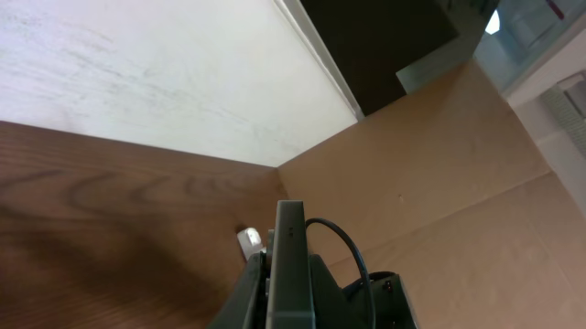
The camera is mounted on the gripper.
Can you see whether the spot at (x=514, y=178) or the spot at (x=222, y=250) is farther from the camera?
the spot at (x=514, y=178)
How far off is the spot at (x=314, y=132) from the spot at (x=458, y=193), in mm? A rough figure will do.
485 mm
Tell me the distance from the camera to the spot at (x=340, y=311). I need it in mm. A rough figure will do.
61 mm
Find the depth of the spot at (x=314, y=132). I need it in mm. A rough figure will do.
960 mm
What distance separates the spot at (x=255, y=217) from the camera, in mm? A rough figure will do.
836 mm
